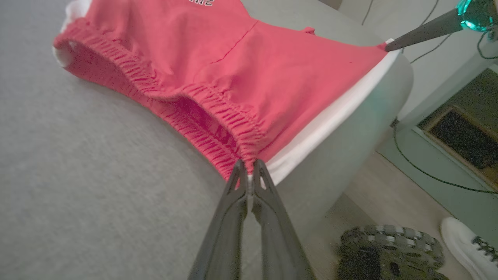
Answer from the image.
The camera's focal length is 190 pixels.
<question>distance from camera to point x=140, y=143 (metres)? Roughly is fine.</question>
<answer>approx. 0.14 metres</answer>
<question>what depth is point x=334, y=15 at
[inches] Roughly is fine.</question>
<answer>approx. 19 inches</answer>
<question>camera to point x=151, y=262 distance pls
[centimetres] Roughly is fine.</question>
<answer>approx. 11 centimetres</answer>
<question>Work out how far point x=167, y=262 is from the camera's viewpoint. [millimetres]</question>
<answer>approx. 115 millimetres</answer>
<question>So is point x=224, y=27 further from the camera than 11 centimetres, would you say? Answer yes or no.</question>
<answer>yes</answer>
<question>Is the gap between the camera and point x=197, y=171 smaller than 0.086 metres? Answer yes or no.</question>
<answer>no</answer>
